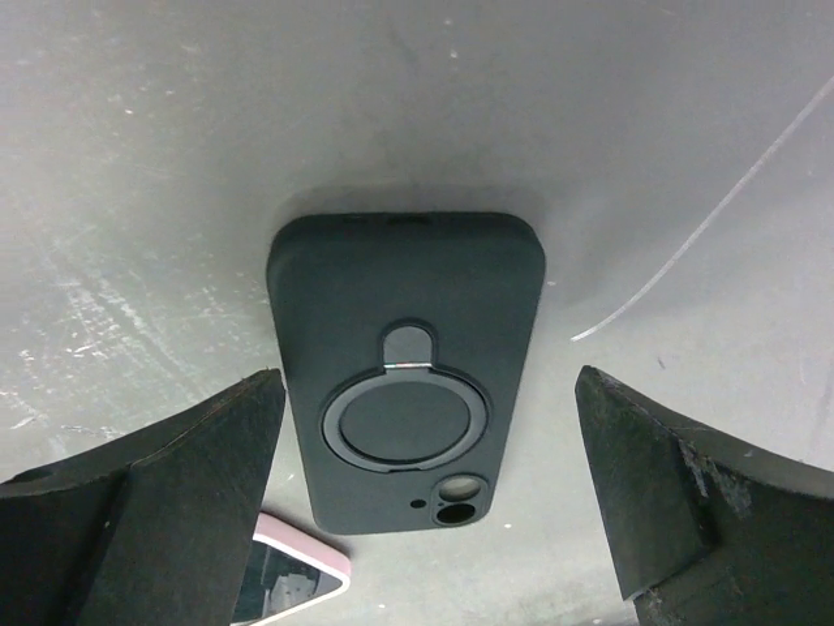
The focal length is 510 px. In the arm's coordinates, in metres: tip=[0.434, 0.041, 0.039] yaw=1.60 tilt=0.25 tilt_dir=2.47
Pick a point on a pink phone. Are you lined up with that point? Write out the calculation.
Pink phone: at (293, 573)
Spot straight below the gripper: (422, 357)
Offset right in the picture ≈ -0.063 m
Offset up in the picture ≈ -0.134 m
Picture right, in the arm's axes = (cos(yaw), sin(yaw)) = (cos(1.60), sin(1.60)) = (-0.029, 1.000)
Picture up, in the arm's axes = (-sin(yaw), cos(yaw)) = (-1.000, -0.029)
Move = offset right * picture right + offset up * picture up = -0.063 * (-0.029, 1.000) + (-0.134) * (-1.000, -0.029) = (0.136, -0.059) m
New position = tip + move = (0.434, 0.041) + (0.136, -0.059) = (0.570, -0.018) m
Length of the move = sqrt(0.136^2 + (-0.059)^2) = 0.148 m
Lined up (within 0.02 m)? 0.148 >= 0.02, so no
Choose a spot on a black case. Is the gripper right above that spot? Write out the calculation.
Black case: at (404, 313)
Spot straight below the gripper: (422, 357)
Offset right in the picture ≈ -0.005 m
Offset up in the picture ≈ 0.016 m
Picture right, in the arm's axes = (cos(yaw), sin(yaw)) = (cos(1.60), sin(1.60)) = (-0.029, 1.000)
Picture up, in the arm's axes = (-sin(yaw), cos(yaw)) = (-1.000, -0.029)
Move = offset right * picture right + offset up * picture up = -0.005 * (-0.029, 1.000) + 0.016 * (-1.000, -0.029) = (-0.016, -0.005) m
New position = tip + move = (0.434, 0.041) + (-0.016, -0.005) = (0.418, 0.036) m
Length of the move = sqrt((-0.016)^2 + (-0.005)^2) = 0.017 m
Lined up (within 0.02 m)? 0.017 < 0.02, so yes
